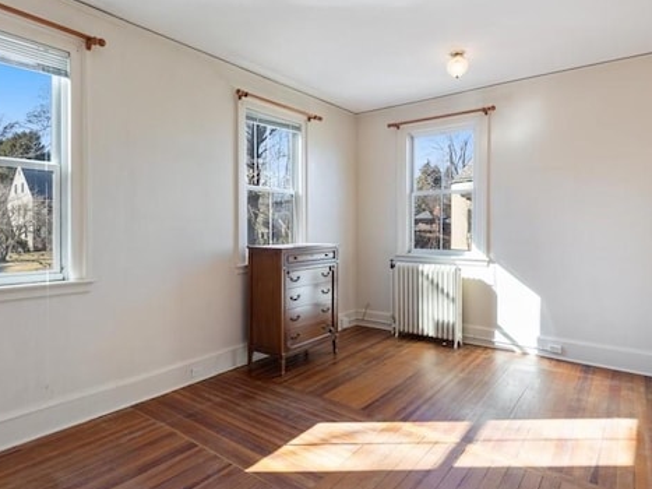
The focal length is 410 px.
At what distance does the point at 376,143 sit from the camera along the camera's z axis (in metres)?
5.32

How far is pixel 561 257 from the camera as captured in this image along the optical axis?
159 inches

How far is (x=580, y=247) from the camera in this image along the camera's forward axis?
3952 millimetres

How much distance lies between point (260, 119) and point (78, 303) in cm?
239

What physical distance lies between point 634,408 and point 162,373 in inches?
137

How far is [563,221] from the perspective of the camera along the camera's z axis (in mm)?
4035

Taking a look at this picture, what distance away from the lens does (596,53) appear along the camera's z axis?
11.8 feet

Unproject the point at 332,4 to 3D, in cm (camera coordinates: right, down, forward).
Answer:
(5, -163, 276)

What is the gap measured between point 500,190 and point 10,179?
4.26 meters

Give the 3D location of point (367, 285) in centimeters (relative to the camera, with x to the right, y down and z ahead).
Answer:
(55, 54, 542)

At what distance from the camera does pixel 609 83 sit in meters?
3.76

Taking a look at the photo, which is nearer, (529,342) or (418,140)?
(529,342)

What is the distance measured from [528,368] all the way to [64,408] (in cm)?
375

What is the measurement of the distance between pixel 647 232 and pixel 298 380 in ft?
10.8

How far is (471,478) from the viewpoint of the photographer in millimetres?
2166

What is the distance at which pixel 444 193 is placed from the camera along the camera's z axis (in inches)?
191

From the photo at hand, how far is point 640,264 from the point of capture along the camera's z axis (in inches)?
145

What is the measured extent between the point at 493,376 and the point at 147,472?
9.19 feet

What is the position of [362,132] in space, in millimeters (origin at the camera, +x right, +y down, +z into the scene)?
(478, -1497, 5442)

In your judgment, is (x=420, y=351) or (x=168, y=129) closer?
(x=168, y=129)

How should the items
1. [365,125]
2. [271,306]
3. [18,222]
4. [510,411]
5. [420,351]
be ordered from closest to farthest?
[18,222] < [510,411] < [271,306] < [420,351] < [365,125]

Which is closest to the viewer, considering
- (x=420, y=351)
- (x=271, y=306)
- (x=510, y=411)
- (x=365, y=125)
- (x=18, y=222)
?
(x=18, y=222)

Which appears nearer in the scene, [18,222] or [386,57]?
[18,222]
